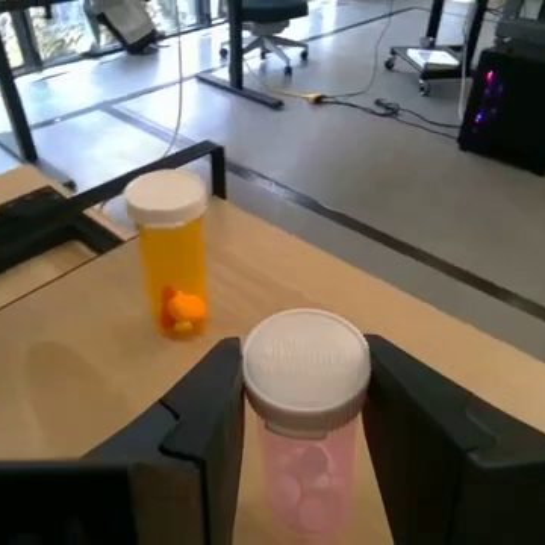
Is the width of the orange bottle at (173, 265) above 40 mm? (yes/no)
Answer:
no
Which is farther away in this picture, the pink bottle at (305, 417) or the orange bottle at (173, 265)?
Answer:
The orange bottle is farther.
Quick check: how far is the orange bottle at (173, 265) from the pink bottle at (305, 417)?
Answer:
That's roughly 100 mm.
